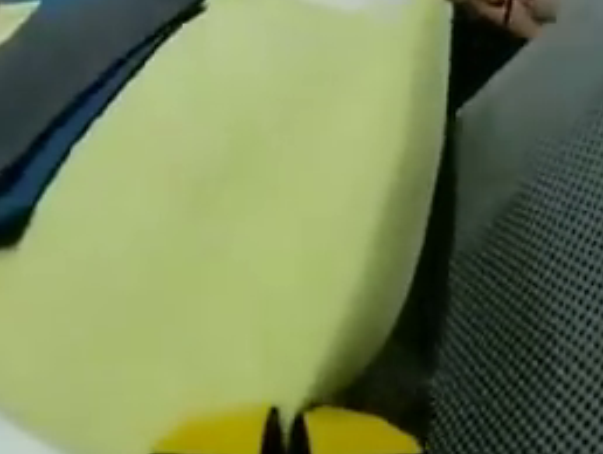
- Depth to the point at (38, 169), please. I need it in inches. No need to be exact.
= 9
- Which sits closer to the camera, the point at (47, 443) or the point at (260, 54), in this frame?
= point at (47, 443)
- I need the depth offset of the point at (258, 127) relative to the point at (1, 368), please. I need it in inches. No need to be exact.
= 4
